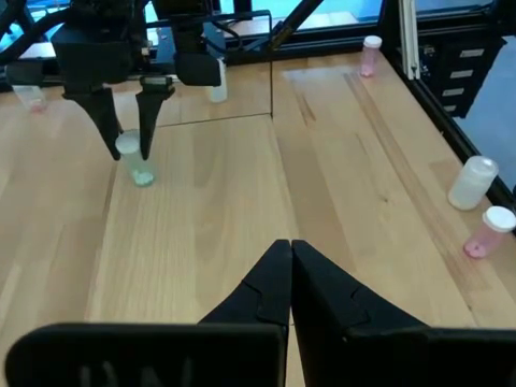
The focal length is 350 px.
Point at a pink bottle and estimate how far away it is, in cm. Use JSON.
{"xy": [500, 220], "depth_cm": 32.8}
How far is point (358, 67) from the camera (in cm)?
62.6
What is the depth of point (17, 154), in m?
0.508
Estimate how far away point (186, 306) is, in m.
0.305
